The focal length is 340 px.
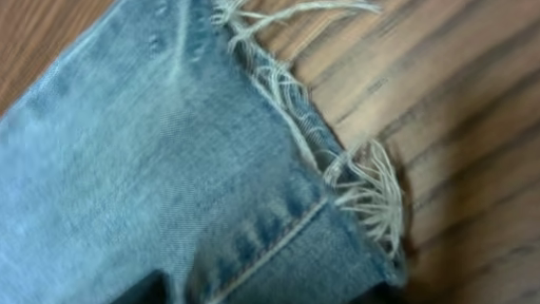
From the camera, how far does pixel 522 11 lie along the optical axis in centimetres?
8.0

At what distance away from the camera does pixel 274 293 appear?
101 millimetres

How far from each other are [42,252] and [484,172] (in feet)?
0.575

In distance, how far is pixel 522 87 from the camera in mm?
80

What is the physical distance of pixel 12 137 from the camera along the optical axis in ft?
0.495

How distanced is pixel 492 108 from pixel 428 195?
0.084 ft

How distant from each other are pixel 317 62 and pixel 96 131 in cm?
8.9

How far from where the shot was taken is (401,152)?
0.092m

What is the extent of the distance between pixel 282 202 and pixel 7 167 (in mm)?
138

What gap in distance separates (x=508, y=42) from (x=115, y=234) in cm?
14.1

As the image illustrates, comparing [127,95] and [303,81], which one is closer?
[303,81]

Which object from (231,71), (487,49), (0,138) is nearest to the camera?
(487,49)

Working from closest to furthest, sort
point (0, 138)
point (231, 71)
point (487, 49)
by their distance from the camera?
point (487, 49) → point (231, 71) → point (0, 138)

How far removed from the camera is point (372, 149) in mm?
94

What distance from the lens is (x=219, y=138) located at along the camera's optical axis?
108mm

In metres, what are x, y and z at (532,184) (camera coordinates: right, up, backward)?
(0.061, -0.008, -0.081)

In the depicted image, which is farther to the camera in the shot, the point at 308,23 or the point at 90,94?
the point at 90,94

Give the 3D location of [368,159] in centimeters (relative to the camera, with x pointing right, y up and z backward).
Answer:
(2.7, -0.2, -9.5)

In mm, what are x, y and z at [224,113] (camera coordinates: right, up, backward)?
(-14, 12, -107)

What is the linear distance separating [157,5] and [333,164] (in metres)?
0.079

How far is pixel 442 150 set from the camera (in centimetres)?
8.8

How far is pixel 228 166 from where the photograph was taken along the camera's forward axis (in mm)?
107

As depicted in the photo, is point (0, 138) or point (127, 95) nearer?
point (127, 95)
